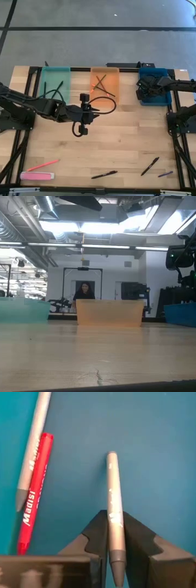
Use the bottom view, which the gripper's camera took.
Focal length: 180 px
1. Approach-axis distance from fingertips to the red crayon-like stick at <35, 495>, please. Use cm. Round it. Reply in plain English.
Along the tool axis, the red crayon-like stick at <35, 495> sits beyond the tool tip by 2 centimeters.
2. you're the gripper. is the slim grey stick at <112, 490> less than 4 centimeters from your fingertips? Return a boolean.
true
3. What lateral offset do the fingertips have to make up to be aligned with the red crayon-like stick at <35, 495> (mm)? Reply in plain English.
Laterally, the red crayon-like stick at <35, 495> lies away from the gripper tips by 54 millimeters to the left.
